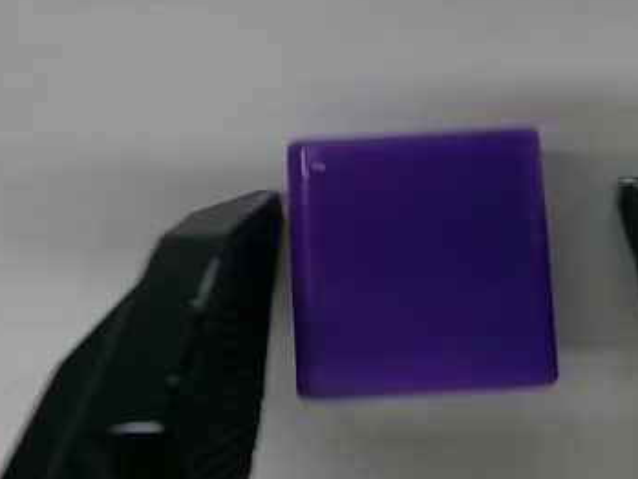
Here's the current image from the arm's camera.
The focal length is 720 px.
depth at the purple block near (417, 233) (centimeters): 8.5
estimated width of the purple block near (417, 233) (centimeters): 3.0
